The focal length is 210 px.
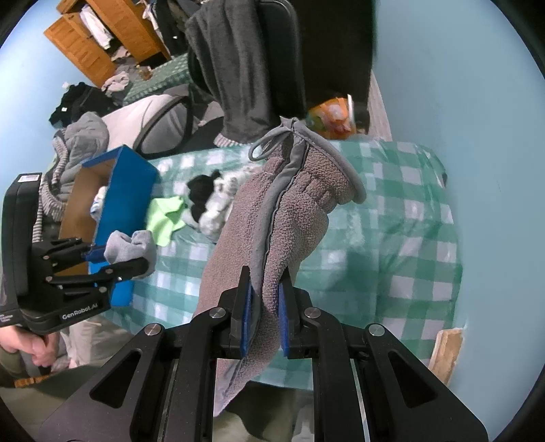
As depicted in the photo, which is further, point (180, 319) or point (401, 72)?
point (401, 72)

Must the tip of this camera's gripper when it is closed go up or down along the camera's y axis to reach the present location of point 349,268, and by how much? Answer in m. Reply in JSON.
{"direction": "down", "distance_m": 0.029}

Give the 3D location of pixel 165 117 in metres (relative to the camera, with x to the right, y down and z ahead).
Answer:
(-0.610, -0.632, 1.090)

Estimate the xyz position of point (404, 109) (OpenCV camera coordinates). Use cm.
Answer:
(40.3, -31.7, 44.0)

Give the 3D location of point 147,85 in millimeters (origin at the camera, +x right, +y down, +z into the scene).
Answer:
(-1042, -1202, 1388)

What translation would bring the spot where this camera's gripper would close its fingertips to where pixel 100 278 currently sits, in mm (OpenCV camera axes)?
(-138, 14, 4)

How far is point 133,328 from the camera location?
12.77 inches

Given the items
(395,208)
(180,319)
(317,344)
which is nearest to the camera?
(317,344)

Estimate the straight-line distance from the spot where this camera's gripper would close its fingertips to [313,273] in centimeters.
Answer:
16.6

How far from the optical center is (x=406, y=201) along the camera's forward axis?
0.264 meters

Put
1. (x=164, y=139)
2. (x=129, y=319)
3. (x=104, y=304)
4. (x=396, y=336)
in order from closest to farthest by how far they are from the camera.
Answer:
(x=104, y=304) < (x=396, y=336) < (x=129, y=319) < (x=164, y=139)

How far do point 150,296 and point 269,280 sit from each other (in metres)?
0.332

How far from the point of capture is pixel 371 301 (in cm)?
23.6

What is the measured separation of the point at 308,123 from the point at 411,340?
87.6 cm

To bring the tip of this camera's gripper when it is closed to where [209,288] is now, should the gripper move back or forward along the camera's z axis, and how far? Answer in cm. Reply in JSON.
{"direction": "forward", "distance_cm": 1.9}

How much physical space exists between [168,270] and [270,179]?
0.969 ft

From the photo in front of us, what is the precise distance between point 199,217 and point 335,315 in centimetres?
24.9

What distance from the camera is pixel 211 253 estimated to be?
32.9 centimetres

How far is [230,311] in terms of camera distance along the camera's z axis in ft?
0.262

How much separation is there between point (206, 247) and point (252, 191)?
0.222m

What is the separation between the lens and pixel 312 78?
2.753 feet

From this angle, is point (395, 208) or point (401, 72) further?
point (401, 72)

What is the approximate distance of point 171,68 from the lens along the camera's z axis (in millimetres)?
1340

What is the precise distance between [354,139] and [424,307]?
0.626 m

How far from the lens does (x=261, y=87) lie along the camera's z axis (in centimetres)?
49.8

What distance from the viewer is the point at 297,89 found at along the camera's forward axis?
407 mm
